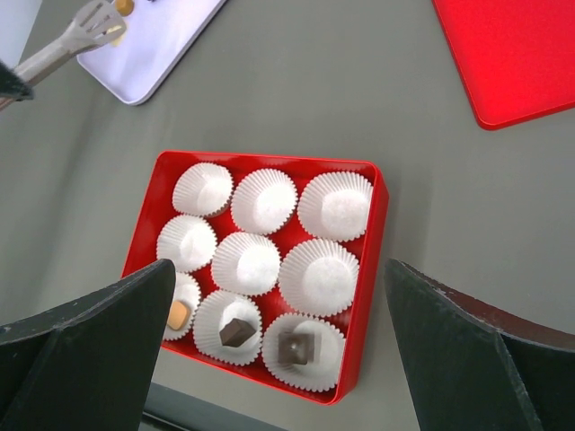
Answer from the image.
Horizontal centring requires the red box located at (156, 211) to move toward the right.
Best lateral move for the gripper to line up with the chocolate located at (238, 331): left.
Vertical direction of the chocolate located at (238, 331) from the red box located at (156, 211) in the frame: down
